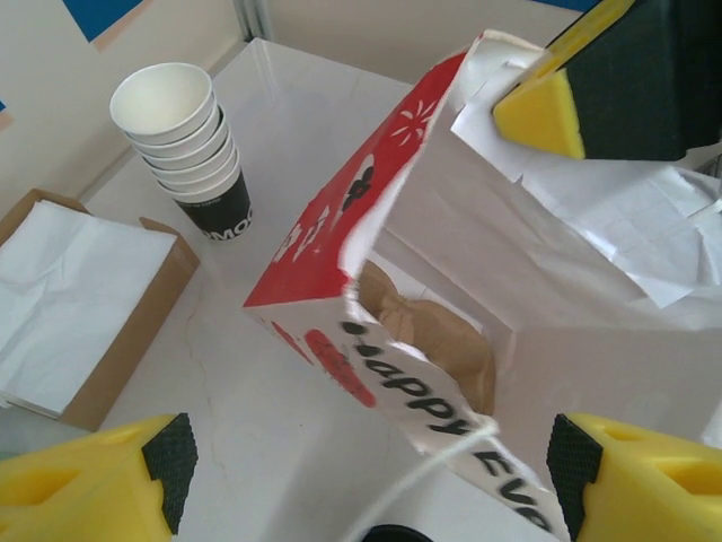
- the spot at pixel <513, 180> observed depth: 20.3cm.
- the spot at pixel <322, 160> ↔ the spot at pixel <333, 444> distance: 35.3cm.
- the spot at pixel <322, 160> distance to camera: 58.6cm.
- the spot at pixel <188, 504> distance to camera: 39.3cm.
- nearer to lens (the spot at pixel <170, 347> / the spot at pixel <345, 44>): The spot at pixel <170, 347>.
